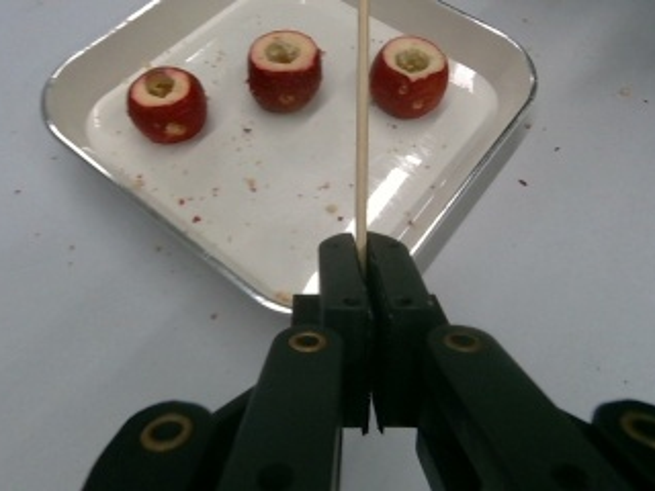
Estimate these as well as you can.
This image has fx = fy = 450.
Estimate the distance from the camera to pixel (21, 230).
Around 15.6 cm.

Estimate the distance from the camera to the white square tray seen at (74, 86).
Around 17.0 cm.

Estimate the distance from the camera to pixel (351, 260).
Around 9.1 cm.

Estimate the distance from the camera to pixel (107, 174).
Around 14.5 cm.

Estimate the distance from the camera to pixel (408, 217).
Around 16.2 cm.

Estimate the distance from the camera to pixel (207, 78).
Around 18.8 cm.

Please estimate how far the white square tray seen at (74, 86) lies from pixel (142, 144).
Around 3.5 cm.

